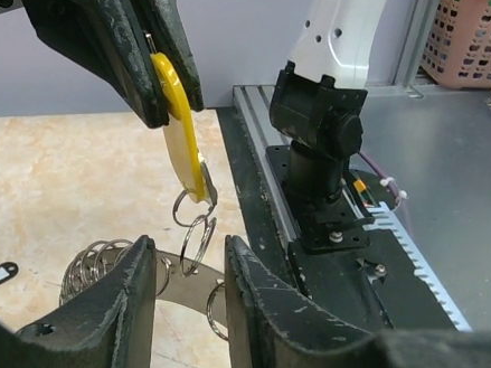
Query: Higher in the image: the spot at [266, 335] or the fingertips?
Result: The fingertips
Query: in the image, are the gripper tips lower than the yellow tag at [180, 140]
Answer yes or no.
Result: Yes
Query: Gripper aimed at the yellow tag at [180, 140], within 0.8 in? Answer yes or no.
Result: No
